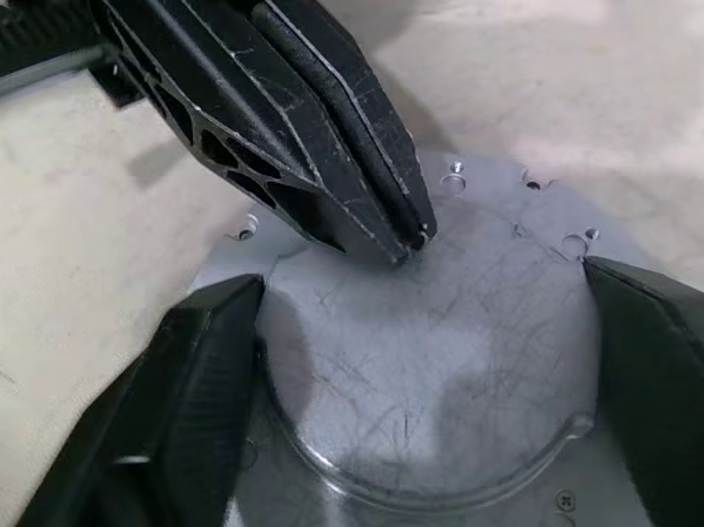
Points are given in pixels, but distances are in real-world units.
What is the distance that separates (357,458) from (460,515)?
0.017 m

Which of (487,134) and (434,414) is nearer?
(434,414)

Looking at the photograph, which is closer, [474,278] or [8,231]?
[474,278]

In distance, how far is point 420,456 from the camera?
0.283ft

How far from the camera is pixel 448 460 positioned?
3.37 inches

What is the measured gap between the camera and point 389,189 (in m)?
0.094

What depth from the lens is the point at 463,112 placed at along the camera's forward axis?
16.0 cm

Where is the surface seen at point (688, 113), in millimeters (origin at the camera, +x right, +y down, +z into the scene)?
(96, -43, 151)

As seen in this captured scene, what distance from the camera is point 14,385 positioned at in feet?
0.433

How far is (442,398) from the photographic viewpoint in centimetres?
9.0

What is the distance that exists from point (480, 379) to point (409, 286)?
0.020 metres

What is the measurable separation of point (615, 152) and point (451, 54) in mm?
59

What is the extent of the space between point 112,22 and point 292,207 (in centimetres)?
4.6

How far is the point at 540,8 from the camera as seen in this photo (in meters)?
0.174

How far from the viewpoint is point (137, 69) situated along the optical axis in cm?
10.2

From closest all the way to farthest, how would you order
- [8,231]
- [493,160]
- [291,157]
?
[291,157], [493,160], [8,231]

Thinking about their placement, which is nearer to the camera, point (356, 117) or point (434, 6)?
point (356, 117)

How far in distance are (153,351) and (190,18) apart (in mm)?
56

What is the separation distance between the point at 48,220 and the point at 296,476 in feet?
0.354

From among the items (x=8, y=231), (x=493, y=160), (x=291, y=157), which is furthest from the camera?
(x=8, y=231)

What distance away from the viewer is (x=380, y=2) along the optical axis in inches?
7.20

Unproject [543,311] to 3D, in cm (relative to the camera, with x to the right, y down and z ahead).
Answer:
(3.4, 0.8, 9.6)

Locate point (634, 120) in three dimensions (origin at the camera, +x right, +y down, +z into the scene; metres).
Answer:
(0.081, -0.041, 0.152)
